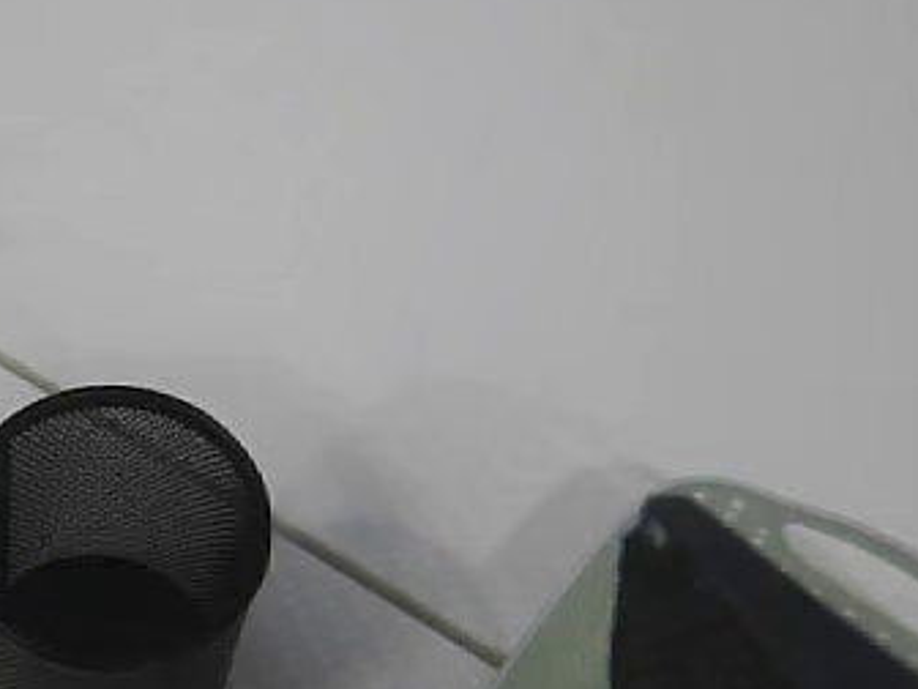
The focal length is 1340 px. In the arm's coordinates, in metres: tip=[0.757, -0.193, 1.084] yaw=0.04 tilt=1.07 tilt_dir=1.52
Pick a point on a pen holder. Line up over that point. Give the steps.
Pen holder: at (110, 591)
Going straight down, the gripper lands: below the picture
Error right in the picture ≈ 0.003 m
Error up in the picture ≈ 0.124 m
Picture right, in the arm's axes = (cos(yaw), sin(yaw)) = (cos(0.04), sin(0.04)) = (0.999, 0.040)
Picture up, in the arm's axes = (-sin(yaw), cos(yaw)) = (-0.040, 0.999)
Move = error right × picture right + error up × picture up = 0.003 × (0.999, 0.040) + 0.124 × (-0.040, 0.999) = (-0.002, 0.124) m
New position = tip + move = (0.757, -0.193) + (-0.002, 0.124) = (0.755, -0.069) m
Length of the move = √((-0.002)² + 0.124²) = 0.124 m
Lined up before the move (within 0.02 m)? 0.124 ≥ 0.02, so no
